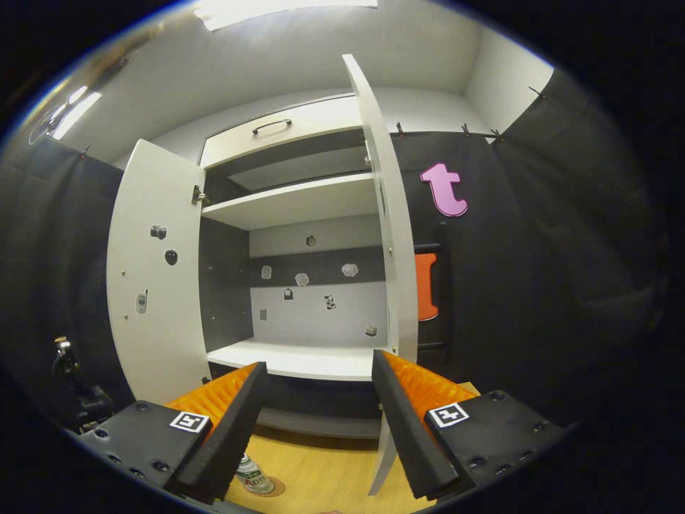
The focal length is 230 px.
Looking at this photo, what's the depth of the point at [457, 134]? 36.0 inches
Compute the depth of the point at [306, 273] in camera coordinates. 30.2 inches
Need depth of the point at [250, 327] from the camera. 29.7 inches
